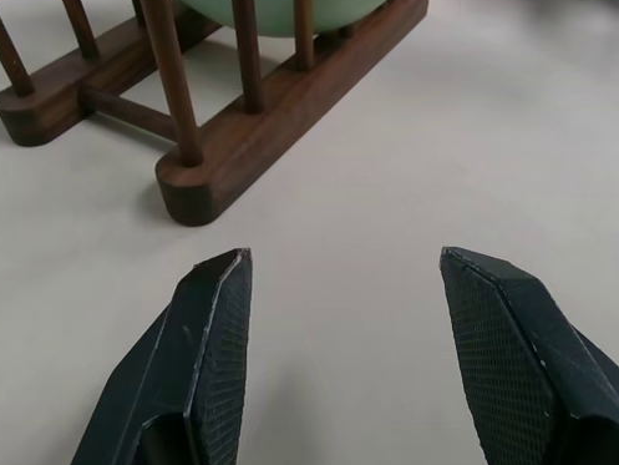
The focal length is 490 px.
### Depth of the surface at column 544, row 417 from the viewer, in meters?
Approximately 0.063 meters

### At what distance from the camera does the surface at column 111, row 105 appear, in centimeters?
Approximately 20.9 centimeters

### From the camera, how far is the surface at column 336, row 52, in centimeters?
Approximately 23.0 centimeters

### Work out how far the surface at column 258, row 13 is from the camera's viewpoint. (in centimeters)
Approximately 21.9 centimeters

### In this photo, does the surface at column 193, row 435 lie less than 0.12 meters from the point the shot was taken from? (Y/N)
Y

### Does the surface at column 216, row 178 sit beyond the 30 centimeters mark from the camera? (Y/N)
N

